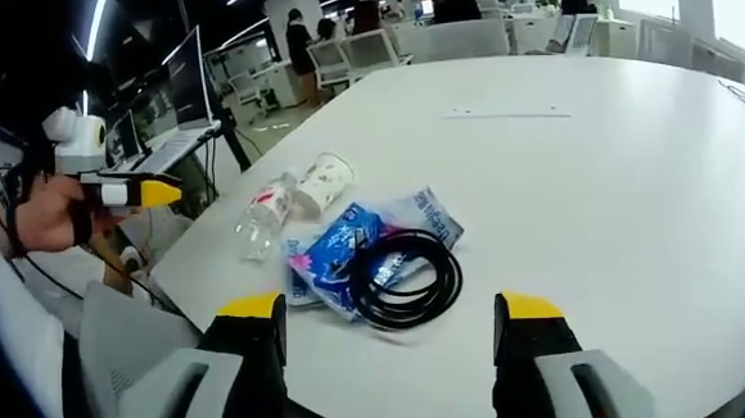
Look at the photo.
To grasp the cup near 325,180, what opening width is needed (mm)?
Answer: 59mm.
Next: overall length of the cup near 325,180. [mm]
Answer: 98mm.
